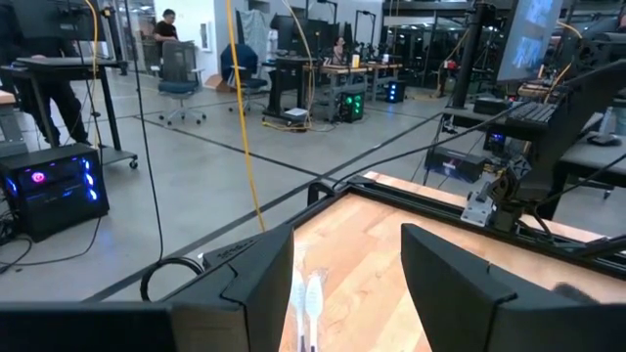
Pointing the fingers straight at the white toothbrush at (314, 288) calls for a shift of 1cm left and 11cm down.
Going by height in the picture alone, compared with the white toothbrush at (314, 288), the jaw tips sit higher.
